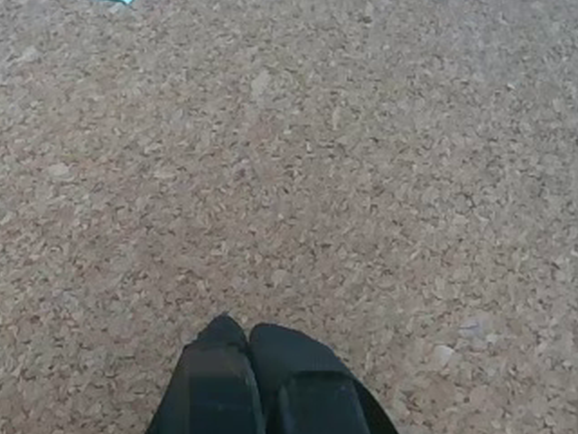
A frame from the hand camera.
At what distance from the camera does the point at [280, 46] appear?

16 centimeters

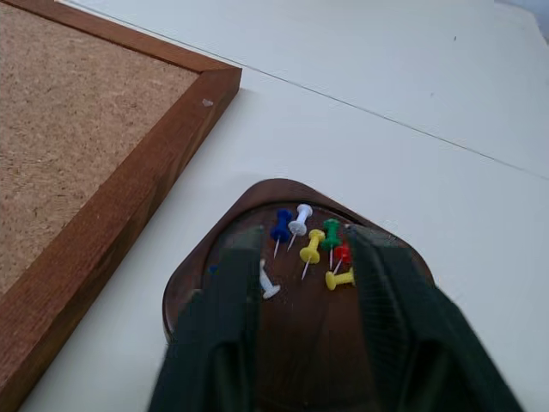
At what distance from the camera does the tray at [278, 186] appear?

16 centimeters

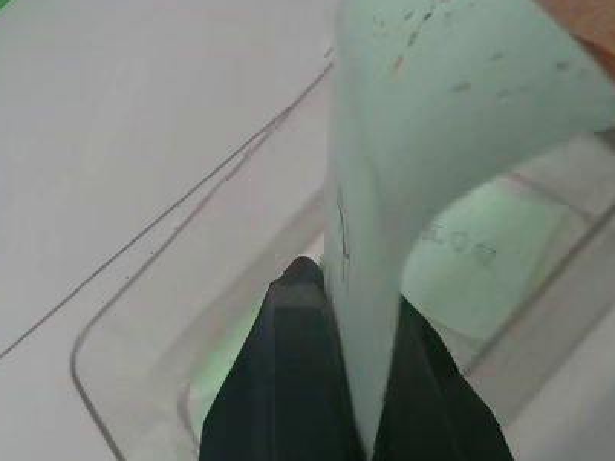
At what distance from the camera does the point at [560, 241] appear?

19 centimeters

